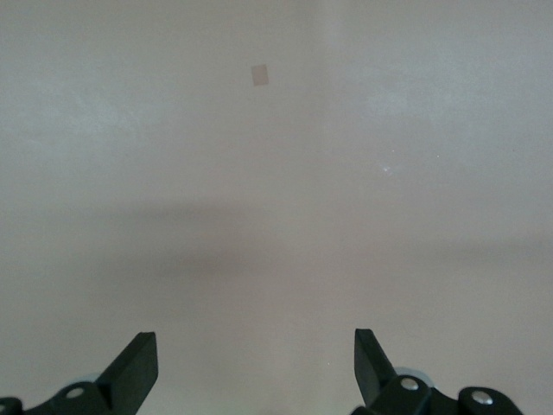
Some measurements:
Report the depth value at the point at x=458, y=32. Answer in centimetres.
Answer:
49.0 cm
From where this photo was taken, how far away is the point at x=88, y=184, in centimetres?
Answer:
56.5 cm
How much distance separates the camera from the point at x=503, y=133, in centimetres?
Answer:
51.4 cm
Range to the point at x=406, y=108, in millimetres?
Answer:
514 mm
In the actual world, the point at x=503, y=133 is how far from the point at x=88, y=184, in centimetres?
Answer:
67.7 cm
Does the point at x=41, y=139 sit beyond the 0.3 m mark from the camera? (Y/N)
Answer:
Y
